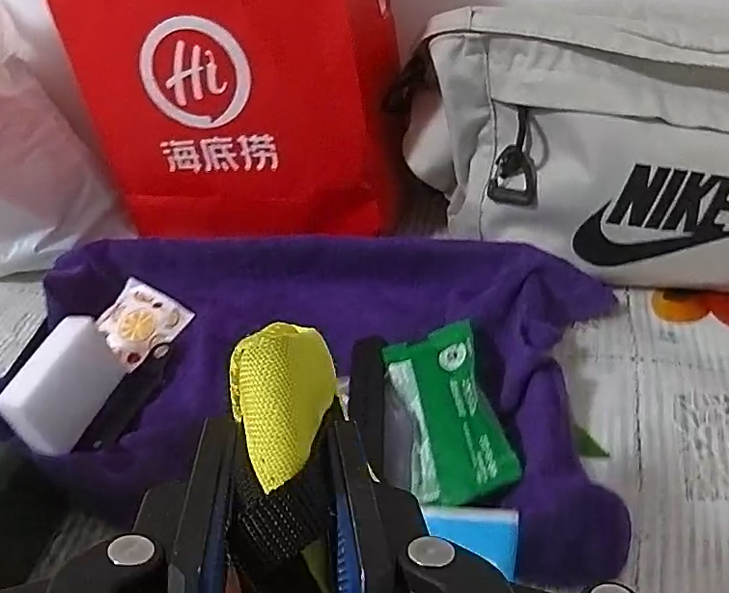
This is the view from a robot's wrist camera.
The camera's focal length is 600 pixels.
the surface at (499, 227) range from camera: 39.3 cm
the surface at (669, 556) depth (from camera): 24.9 cm
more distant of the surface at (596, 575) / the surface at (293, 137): The surface at (293, 137)
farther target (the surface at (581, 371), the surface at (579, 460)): The surface at (581, 371)
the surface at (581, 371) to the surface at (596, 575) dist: 13.5 cm
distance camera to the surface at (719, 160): 32.3 cm
